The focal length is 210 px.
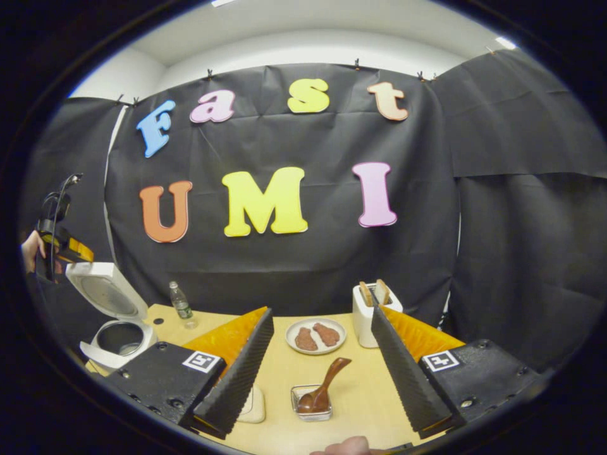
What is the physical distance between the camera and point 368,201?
2.665ft

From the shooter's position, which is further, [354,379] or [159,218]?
[159,218]

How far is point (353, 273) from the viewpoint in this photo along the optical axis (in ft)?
2.703

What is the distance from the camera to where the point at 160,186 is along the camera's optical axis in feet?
2.543

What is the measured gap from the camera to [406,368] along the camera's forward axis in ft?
0.198

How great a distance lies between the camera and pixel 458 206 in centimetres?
79.6

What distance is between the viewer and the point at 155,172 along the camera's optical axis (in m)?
0.766

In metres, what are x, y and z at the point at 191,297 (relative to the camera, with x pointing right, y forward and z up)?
(-0.544, 0.812, -0.376)

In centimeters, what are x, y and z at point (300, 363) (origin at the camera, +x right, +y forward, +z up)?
(-1.8, 46.2, -44.6)

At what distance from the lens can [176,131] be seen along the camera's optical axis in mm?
767

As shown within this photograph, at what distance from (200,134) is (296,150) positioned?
0.490 m

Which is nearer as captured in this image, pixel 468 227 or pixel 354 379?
pixel 354 379

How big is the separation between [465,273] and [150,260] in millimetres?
1549

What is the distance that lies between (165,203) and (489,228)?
1.469 meters

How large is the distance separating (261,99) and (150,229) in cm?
89.3

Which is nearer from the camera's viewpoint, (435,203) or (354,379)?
(354,379)

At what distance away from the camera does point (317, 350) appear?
20.05 inches
